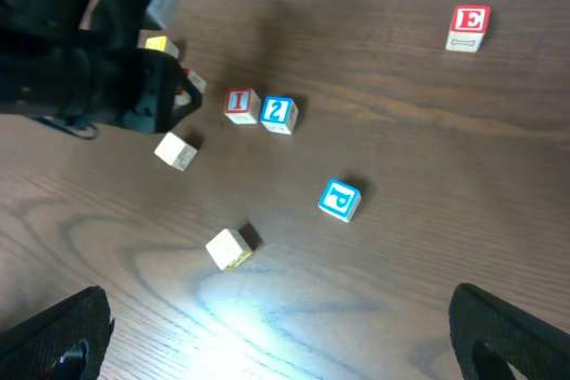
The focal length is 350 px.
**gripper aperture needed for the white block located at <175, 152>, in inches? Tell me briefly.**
Close to 1.5 inches.

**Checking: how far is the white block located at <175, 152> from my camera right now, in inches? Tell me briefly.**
15.5 inches, roughly.

